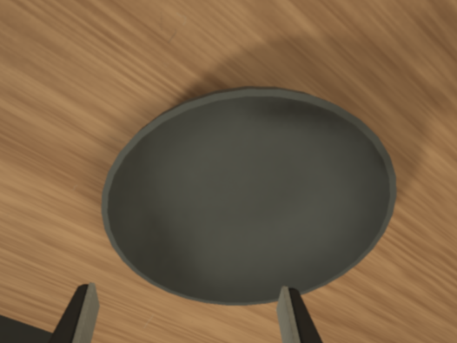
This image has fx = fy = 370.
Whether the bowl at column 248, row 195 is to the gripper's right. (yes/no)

yes

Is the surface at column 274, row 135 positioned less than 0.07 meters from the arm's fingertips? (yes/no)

no

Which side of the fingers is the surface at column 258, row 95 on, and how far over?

Should be 0.027 meters right.

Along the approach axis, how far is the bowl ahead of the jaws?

Around 0.094 meters to go.

